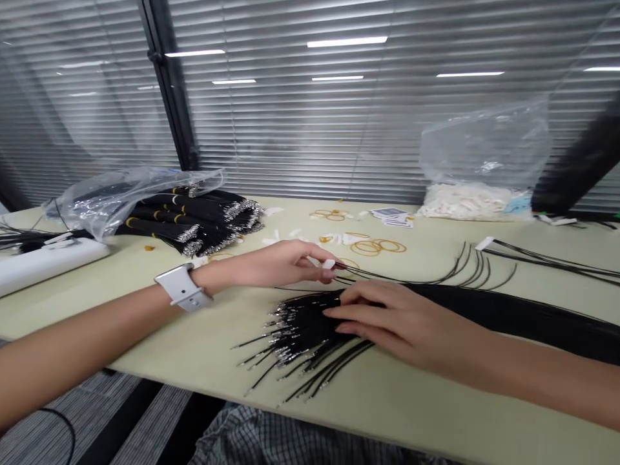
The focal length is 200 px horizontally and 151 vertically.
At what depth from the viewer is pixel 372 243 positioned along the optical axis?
1.245ft

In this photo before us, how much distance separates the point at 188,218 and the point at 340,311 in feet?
1.099

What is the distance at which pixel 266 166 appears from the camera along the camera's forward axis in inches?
25.74

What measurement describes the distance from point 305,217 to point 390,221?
18.9 centimetres

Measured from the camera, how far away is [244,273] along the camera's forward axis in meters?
0.170

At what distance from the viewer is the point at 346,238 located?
14.75 inches

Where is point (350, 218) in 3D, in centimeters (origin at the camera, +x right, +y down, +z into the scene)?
(9.0, -4.3, 49.5)

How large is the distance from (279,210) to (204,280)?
0.369m

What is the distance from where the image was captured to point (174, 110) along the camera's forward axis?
50.8 cm

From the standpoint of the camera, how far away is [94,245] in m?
0.246

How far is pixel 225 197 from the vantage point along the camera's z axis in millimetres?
390

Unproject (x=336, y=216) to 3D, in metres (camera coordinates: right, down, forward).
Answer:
(0.059, -0.049, 0.501)

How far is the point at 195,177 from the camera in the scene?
40.0 cm

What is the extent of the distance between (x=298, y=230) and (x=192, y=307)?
10.46 inches

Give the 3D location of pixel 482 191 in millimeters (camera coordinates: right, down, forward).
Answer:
(359, -115, 509)

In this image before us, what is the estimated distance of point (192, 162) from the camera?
607 millimetres

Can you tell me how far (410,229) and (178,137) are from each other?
2.306 feet
